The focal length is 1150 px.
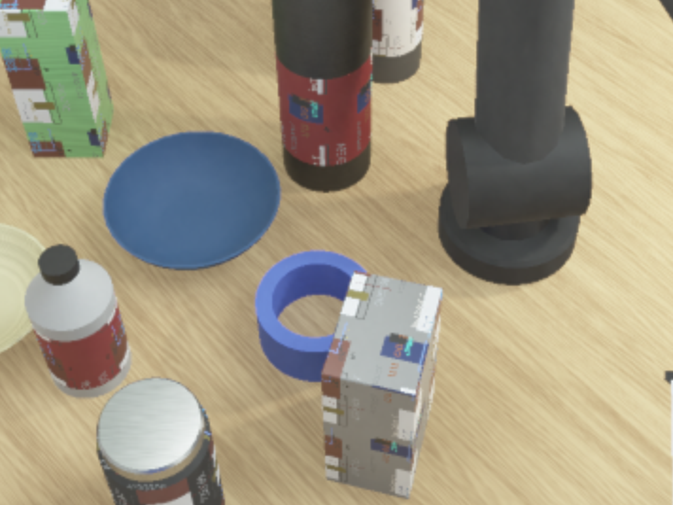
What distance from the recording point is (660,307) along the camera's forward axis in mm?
1042

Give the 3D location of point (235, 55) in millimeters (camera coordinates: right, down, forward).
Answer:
(-111, -214, 1246)

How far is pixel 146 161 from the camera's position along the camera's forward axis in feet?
3.665

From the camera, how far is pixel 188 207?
111.4 centimetres

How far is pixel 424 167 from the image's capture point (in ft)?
3.758

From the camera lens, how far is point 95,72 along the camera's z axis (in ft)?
3.651

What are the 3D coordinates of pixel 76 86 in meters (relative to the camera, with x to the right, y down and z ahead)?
(-0.244, -0.156, 1.077)

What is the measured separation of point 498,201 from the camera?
981 mm

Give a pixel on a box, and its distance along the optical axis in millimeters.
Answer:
(51, 57), 1048 millimeters

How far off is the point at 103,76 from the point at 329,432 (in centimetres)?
46.6

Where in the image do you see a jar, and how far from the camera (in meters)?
[161, 468], 0.796 meters

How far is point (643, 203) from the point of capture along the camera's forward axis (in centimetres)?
111.3

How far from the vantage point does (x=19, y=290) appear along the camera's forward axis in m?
1.059
